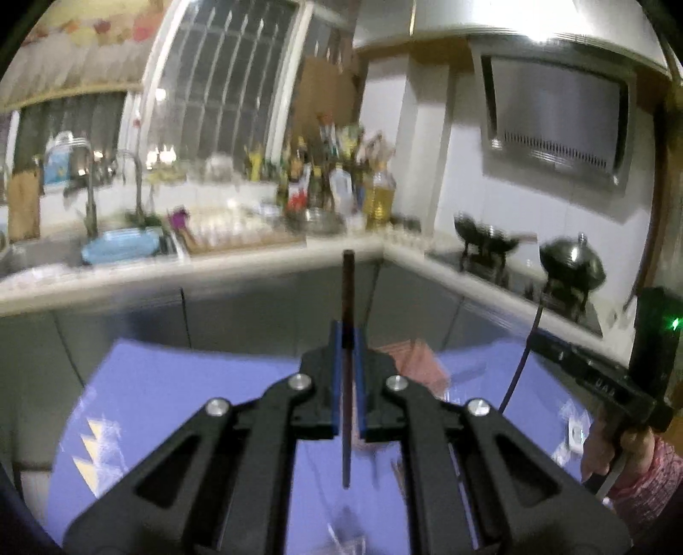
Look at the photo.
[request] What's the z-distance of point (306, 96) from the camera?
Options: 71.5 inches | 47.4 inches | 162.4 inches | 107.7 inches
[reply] 47.4 inches
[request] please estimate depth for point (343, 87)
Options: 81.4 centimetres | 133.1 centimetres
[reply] 133.1 centimetres
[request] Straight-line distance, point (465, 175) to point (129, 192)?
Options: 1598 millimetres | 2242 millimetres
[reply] 1598 millimetres
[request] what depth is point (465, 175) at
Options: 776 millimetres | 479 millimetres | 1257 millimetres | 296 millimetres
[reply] 1257 millimetres
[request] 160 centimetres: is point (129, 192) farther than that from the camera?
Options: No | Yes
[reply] No
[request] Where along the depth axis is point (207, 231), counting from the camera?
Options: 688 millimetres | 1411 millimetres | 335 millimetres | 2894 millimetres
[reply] 688 millimetres
